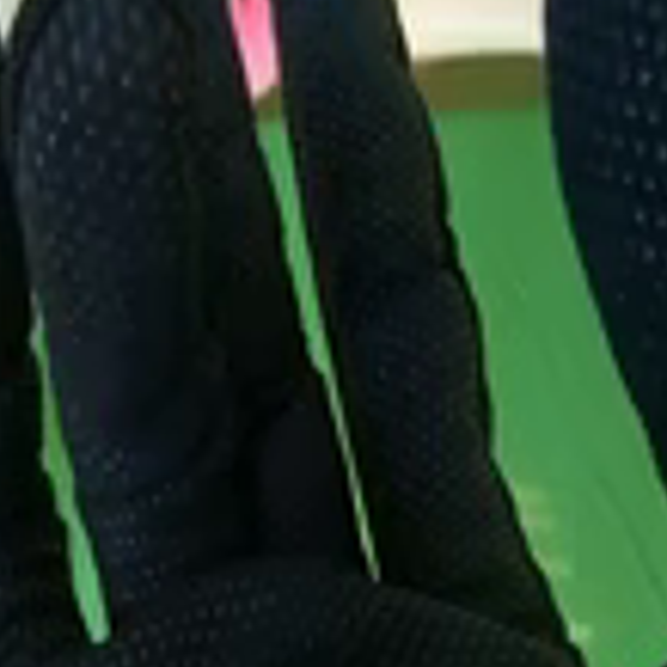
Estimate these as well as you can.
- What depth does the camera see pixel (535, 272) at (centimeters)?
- roughly 69.2 cm
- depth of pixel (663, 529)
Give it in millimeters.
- roughly 665 mm
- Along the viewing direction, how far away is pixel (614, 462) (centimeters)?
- roughly 67.4 cm
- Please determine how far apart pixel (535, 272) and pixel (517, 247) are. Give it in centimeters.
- roughly 2.1 cm
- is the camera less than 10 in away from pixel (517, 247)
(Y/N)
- N
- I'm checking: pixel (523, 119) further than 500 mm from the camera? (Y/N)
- Y
